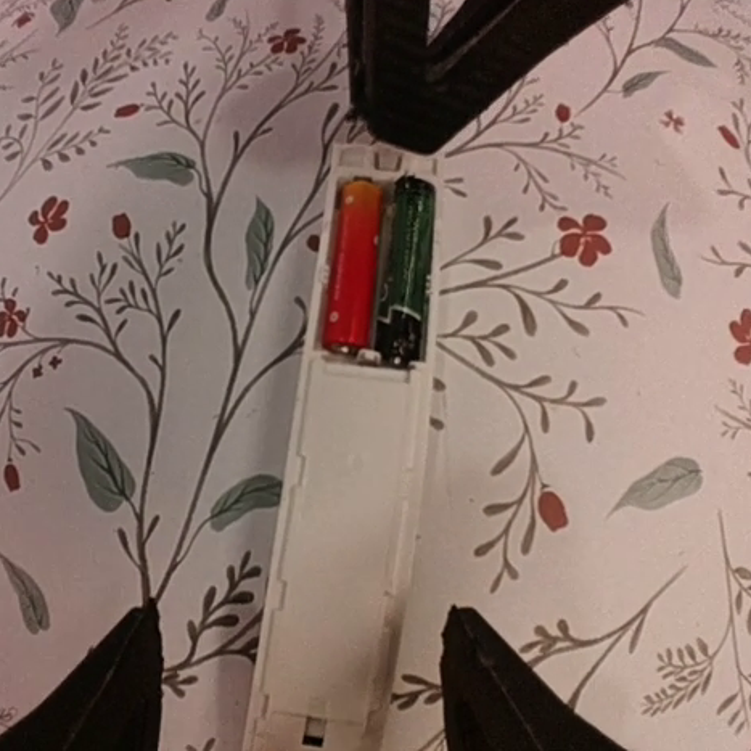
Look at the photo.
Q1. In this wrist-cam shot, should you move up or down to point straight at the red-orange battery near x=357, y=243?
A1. up

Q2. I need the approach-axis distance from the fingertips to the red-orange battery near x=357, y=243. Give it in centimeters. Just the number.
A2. 6.2

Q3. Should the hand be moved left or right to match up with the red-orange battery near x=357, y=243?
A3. right

